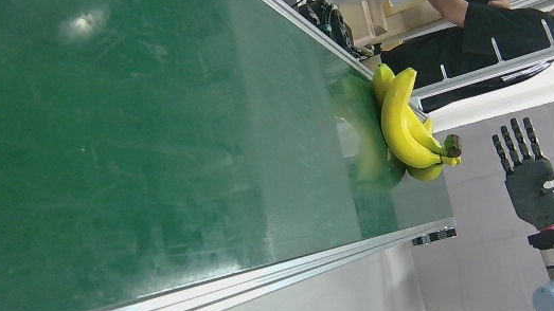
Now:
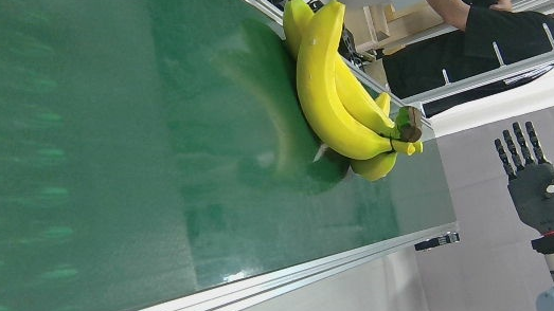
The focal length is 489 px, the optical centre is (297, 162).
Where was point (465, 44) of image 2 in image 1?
[463, 41]
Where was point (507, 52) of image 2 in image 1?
[506, 48]
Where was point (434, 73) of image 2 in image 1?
[433, 69]
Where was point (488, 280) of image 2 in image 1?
[484, 275]
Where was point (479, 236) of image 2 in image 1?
[475, 231]
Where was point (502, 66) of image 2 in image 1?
[500, 62]
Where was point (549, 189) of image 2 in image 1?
[546, 185]
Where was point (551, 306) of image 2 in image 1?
[547, 301]
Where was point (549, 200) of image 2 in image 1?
[546, 196]
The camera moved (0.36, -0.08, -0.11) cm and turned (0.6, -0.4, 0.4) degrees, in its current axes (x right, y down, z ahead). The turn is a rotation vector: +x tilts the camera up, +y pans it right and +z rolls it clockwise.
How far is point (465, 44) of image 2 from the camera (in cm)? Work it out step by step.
Match in image 1: (463, 41)
Lens distortion: small
With the camera's turn undone = (463, 41) rotated by (-0.6, 0.4, -0.4) degrees = (466, 45)
Parallax in x = 466 − 465 = 1 px, too small to triangulate
Depth by eye ≈ 168.1 cm
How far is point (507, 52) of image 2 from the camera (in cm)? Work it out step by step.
Match in image 1: (506, 48)
Lens distortion: small
With the camera's turn undone = (506, 48) rotated by (-0.6, 0.4, -0.4) degrees = (509, 52)
Parallax in x = 509 − 507 = 2 px, too small to triangulate
Depth by eye ≈ 162.8 cm
